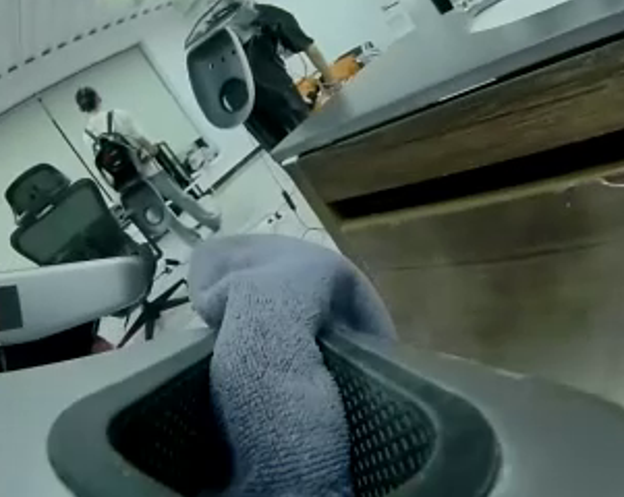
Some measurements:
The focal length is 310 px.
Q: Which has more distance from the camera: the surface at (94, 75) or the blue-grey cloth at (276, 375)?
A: surface at (94, 75)
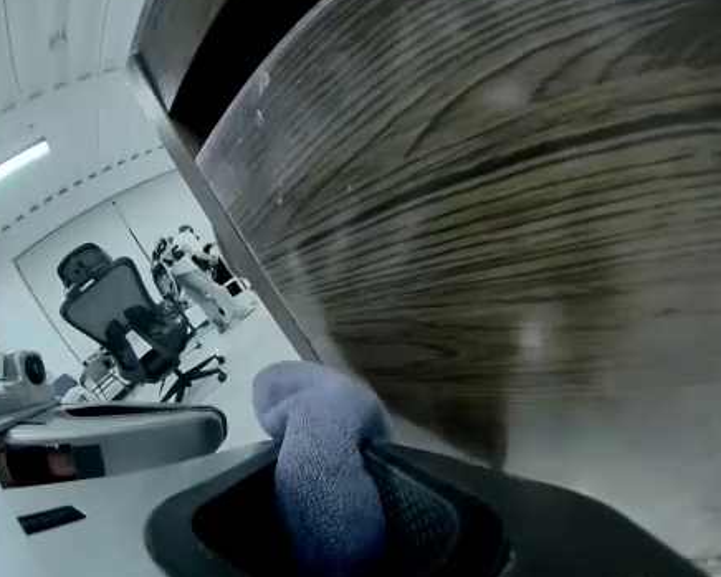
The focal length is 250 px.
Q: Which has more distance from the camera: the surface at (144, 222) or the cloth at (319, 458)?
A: surface at (144, 222)
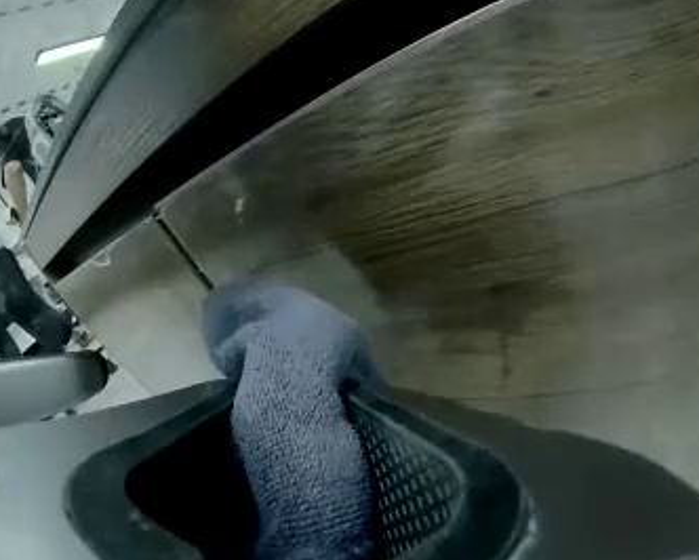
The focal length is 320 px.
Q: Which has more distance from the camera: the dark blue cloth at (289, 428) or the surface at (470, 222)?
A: surface at (470, 222)
